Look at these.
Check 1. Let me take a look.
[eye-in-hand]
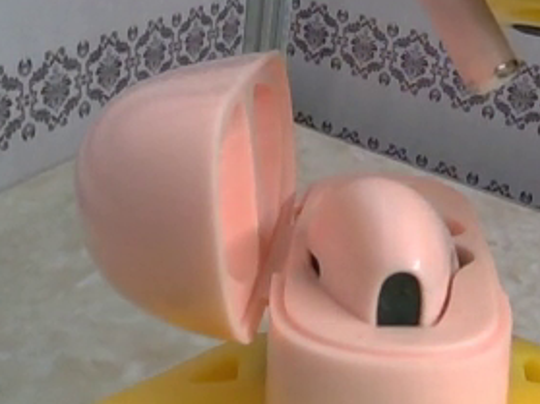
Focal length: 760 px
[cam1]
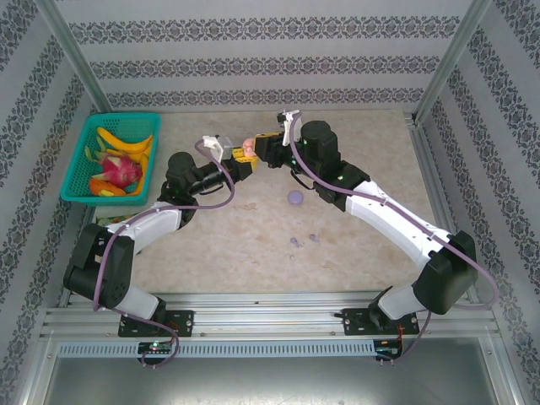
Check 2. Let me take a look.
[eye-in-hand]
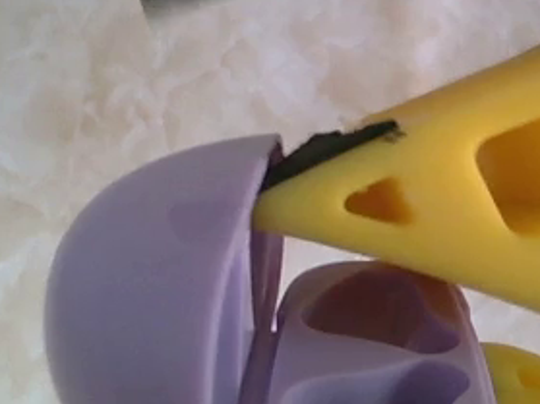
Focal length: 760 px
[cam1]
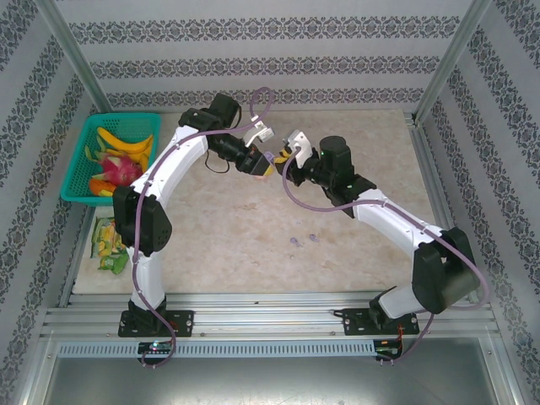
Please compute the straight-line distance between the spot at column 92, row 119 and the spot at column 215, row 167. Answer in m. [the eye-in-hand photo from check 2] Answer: 0.259
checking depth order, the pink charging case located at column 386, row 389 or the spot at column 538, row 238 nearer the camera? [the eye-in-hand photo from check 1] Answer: pink charging case located at column 386, row 389
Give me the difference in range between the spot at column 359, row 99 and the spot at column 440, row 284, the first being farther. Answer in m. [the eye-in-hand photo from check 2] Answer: 0.292
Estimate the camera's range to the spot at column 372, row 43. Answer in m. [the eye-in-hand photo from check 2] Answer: 0.387
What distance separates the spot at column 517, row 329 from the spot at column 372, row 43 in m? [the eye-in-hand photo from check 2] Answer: 0.167
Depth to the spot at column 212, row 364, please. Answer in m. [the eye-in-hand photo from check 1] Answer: 0.083
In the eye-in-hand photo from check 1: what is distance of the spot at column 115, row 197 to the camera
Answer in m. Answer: 0.065
